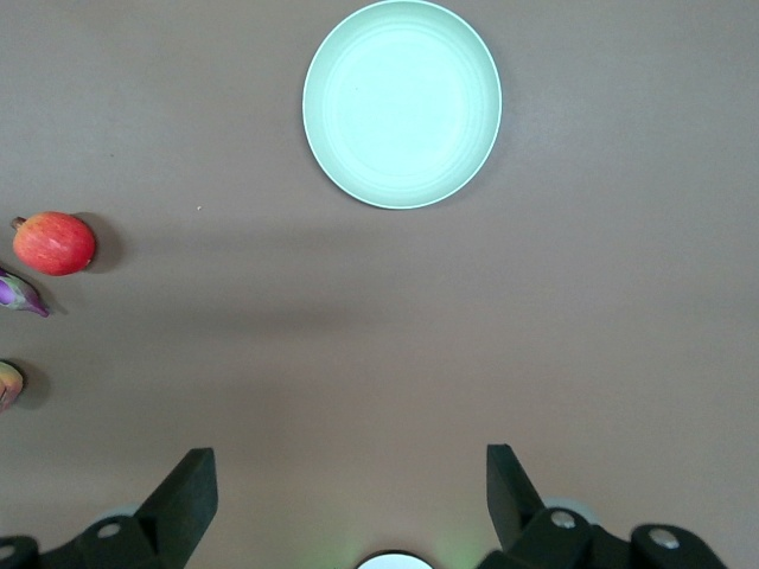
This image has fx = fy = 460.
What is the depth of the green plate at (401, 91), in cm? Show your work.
True size: about 22.5 cm
Edge pixels: (303, 104), (501, 104)
Apparent size = 501 - 303 = 198 px
Distance = focal length * true size / apparent size = 460 * 22.5 / 198 = 52.3 cm
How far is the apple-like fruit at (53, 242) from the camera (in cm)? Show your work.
True size: about 7.6 cm
Edge pixels: (52, 211), (56, 275)
Apparent size = sqrt((56 - 52)^2 + (275 - 211)^2) = 64 px
Distance = focal length * true size / apparent size = 460 * 7.6 / 64 = 54.6 cm
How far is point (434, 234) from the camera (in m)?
0.574
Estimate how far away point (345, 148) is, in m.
0.545
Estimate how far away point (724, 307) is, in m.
0.587
